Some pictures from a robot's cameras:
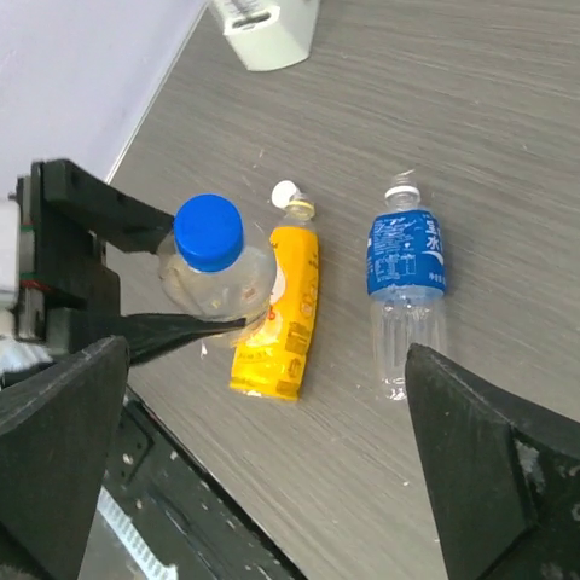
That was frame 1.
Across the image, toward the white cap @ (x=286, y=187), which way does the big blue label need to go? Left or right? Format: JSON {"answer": "left"}
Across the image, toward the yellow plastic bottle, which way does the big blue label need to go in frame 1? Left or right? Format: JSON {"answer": "left"}
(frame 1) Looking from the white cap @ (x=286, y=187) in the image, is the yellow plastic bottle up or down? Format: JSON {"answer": "down"}
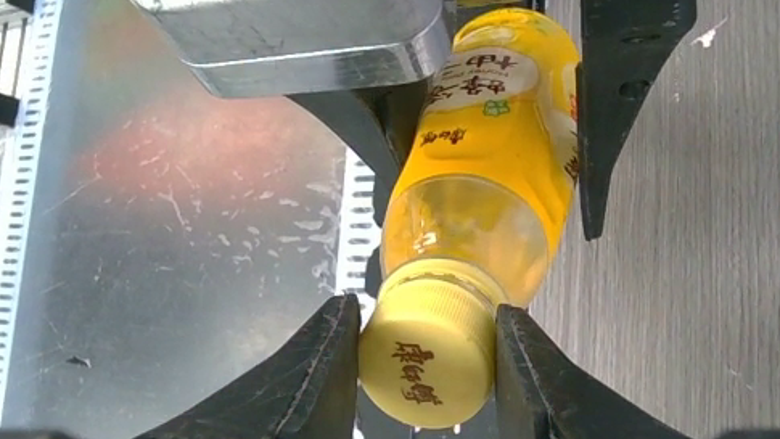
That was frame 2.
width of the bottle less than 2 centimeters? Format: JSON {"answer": false}
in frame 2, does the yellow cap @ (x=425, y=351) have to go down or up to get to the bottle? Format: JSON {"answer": "up"}
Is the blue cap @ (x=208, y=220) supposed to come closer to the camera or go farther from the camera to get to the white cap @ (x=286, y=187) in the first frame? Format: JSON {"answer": "farther"}
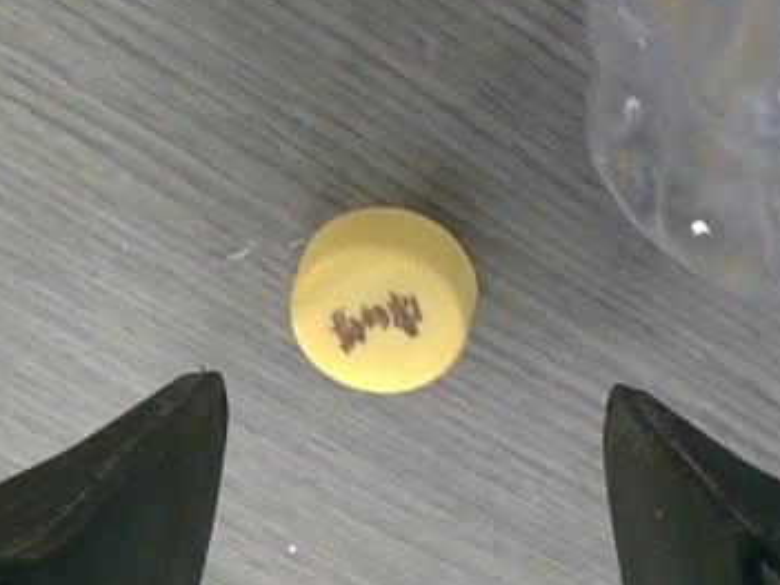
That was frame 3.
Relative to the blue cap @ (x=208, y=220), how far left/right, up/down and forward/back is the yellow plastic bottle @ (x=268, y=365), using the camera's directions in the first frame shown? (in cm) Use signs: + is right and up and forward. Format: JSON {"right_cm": 2.3, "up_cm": -9.9, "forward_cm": 26.5}
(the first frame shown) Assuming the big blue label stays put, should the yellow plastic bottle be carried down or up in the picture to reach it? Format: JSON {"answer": "up"}
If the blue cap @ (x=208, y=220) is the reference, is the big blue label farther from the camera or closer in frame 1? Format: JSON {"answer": "farther"}
